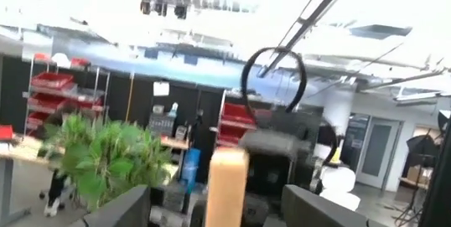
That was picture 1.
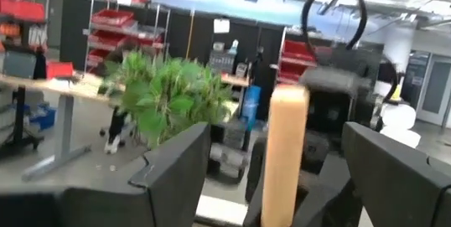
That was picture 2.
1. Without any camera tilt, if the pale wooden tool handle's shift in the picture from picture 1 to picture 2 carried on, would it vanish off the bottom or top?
top
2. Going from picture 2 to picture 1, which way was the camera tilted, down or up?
up
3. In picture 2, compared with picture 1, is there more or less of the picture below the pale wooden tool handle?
more
